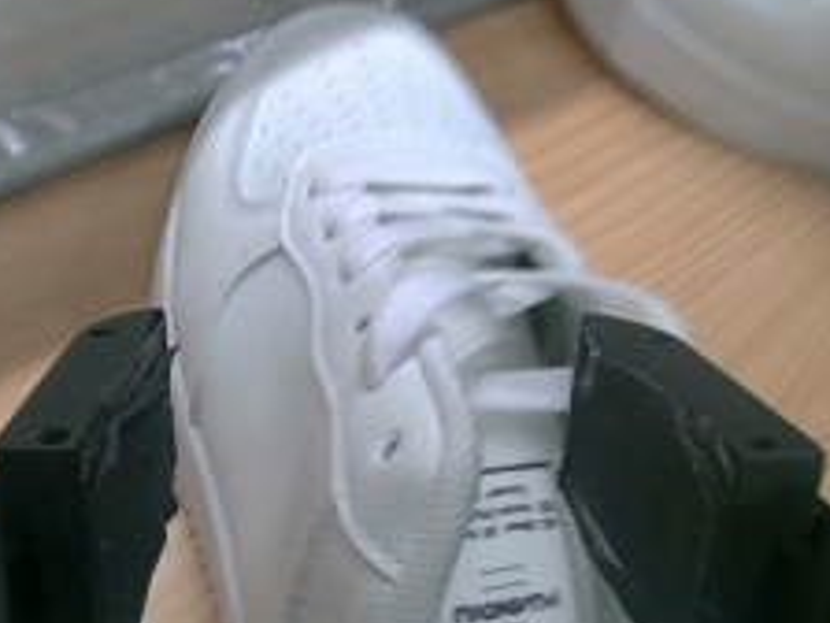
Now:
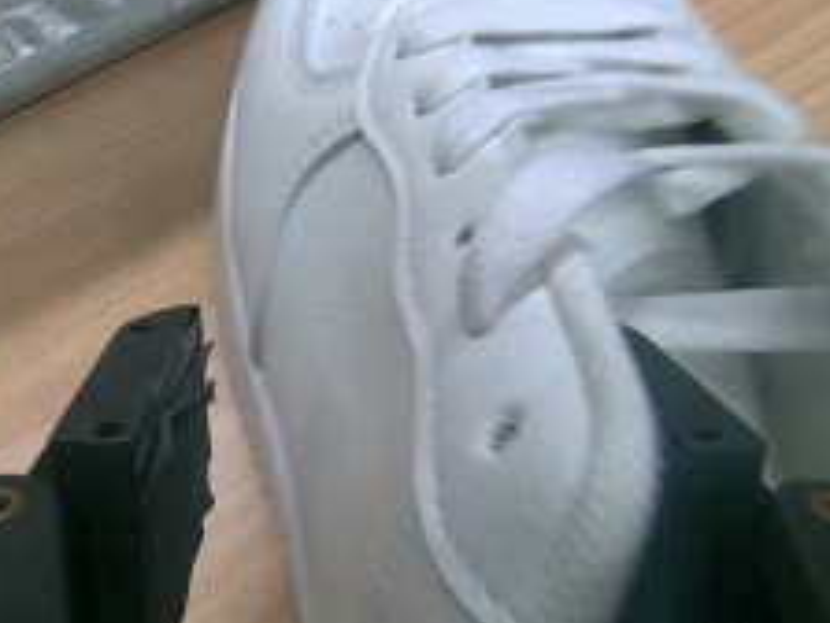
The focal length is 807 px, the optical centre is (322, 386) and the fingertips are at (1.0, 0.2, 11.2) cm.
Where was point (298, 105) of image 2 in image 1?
[231, 225]
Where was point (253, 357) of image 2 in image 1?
[192, 418]
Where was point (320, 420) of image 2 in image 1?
[250, 460]
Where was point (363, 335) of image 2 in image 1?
[286, 397]
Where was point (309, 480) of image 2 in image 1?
[238, 508]
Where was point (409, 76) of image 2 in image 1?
[319, 210]
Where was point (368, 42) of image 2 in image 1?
[287, 182]
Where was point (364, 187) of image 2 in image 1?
[286, 289]
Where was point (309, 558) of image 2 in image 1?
[238, 570]
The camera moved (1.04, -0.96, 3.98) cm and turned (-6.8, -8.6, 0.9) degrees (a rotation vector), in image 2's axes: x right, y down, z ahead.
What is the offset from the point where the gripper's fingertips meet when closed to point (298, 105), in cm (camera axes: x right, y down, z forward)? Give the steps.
In image 1: (231, 225)
Lens distortion: small
With the camera's turn undone = (231, 225) rotated by (6.8, 8.6, -0.9) degrees = (348, 124)
Shift in x = 348 - 298 = 50 px
Pixels from centre = 348 - 322 = 26 px
Depth = (focal length * move right - pixels from centre * move ahead) / shift = (807 * 1.04 - 26 * 3.98) / 50 = (839.28 - 103.48) / 50 = 735.8 / 50 = 14.7 cm
Right of the camera = (x - centre x) * depth / focal length = (298 - 322) * 14.7 / 807 = -0.4 cm
Down from the camera = (y - centre y) * depth / focal length = (105 - 386) * 14.7 / 807 = -5.1 cm
From the fingertips = (right, down, depth) - fingertips = (-0.4, -5.1, 14.7) - (1.0, 0.2, 11.2) = (-1.4, -5.3, 3.5) cm
Between the fingers? no
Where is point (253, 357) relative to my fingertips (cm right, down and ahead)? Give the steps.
In image 1: (192, 418)
Lens distortion: small
With the camera's turn undone = (192, 418) rotated by (6.8, 8.6, -0.9) degrees = (314, 323)
Shift in x = 314 - 253 = 61 px
Pixels from centre = 314 - 322 = -8 px
Depth = (focal length * move right - pixels from centre * move ahead) / shift = (807 * 1.04 - (-8) * 3.98) / 61 = (839.28 - (-31.84)) / 61 = 871.12 / 61 = 14.3 cm
Right of the camera = (x - centre x) * depth / focal length = (253 - 322) * 14.3 / 807 = -1.2 cm
Down from the camera = (y - centre y) * depth / focal length = (357 - 386) * 14.3 / 807 = -0.5 cm
From the fingertips = (right, down, depth) - fingertips = (-1.2, -0.5, 14.3) - (1.0, 0.2, 11.2) = (-2.2, -0.7, 3.1) cm
Between the fingers? no
